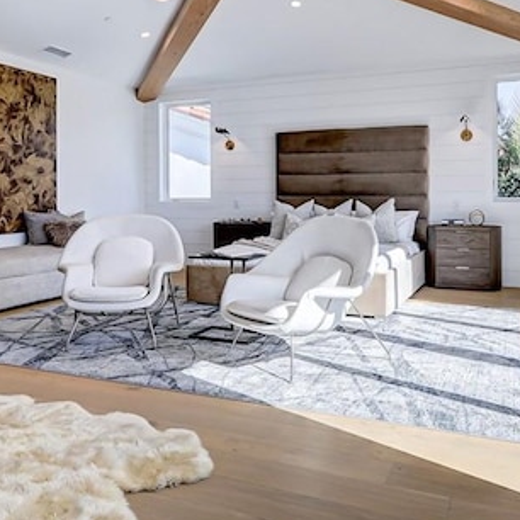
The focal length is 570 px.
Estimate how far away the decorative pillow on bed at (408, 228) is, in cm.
673.4
